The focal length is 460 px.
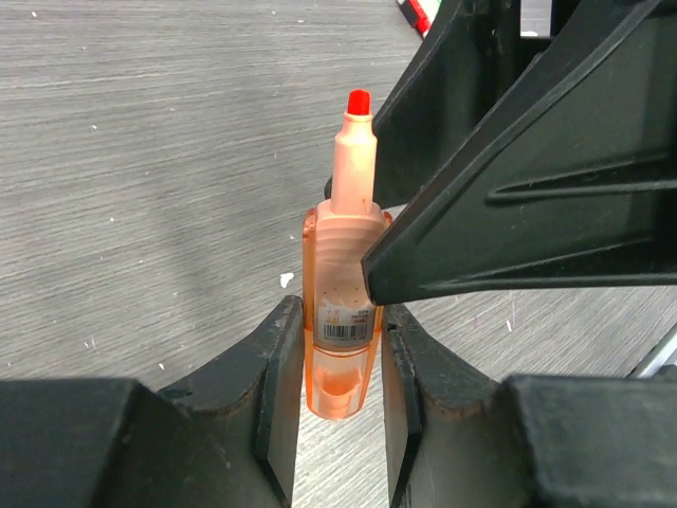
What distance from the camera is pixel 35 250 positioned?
0.212 metres

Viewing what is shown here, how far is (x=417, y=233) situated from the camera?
10.3 cm

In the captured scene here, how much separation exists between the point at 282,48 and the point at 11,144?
18.4cm

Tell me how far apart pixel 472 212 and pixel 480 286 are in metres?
0.019

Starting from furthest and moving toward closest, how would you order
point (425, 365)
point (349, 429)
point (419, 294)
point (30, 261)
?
point (349, 429) → point (30, 261) → point (419, 294) → point (425, 365)

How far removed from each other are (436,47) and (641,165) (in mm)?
74

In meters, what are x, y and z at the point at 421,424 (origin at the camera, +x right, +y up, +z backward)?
(0.012, -0.025, -0.065)

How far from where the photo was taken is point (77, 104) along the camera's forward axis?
243 millimetres

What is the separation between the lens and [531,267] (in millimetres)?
111

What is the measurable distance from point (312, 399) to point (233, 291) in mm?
111

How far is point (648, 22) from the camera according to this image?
8.9 cm

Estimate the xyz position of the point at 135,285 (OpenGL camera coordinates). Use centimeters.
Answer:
(-10.0, -1.6, -22.8)

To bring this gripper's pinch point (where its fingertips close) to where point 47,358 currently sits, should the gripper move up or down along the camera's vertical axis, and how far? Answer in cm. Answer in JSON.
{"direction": "down", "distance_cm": 2.7}

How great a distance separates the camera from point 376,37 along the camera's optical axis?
1.249 ft

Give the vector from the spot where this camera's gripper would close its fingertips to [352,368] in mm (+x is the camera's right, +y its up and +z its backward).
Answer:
(4, -17, 5)

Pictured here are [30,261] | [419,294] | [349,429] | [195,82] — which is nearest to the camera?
[419,294]

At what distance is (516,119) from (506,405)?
73 millimetres

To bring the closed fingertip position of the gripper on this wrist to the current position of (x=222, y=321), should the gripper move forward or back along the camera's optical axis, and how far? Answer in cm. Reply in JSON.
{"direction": "forward", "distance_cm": 9.4}

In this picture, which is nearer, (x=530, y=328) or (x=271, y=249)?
(x=271, y=249)

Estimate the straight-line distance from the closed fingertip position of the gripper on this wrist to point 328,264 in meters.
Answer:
0.029

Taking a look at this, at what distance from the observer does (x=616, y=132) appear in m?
0.099

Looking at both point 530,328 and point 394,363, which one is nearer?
point 394,363

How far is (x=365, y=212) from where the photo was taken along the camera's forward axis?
0.120m

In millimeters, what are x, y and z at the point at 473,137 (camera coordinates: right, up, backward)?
(30, 26, -102)

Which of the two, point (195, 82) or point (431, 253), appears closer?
point (431, 253)

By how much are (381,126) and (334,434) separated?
17.5 cm

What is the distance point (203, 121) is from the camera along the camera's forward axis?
27.6 cm
